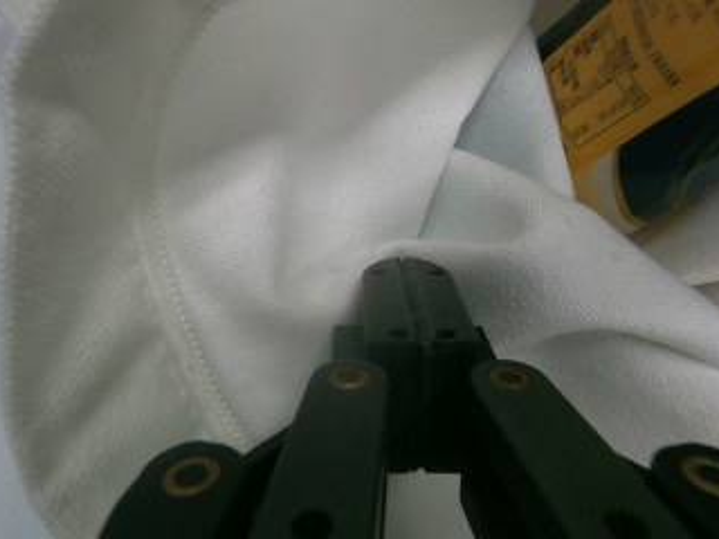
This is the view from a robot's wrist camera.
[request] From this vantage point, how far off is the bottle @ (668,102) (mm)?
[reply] 87 millimeters.
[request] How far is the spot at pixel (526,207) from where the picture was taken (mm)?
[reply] 80 millimeters.
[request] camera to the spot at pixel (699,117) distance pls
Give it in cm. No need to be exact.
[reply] 9 centimeters.
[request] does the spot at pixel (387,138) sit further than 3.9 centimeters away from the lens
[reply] Yes.
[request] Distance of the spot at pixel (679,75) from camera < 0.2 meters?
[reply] Yes.
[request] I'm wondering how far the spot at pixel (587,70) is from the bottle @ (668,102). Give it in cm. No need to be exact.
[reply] 2 centimeters.
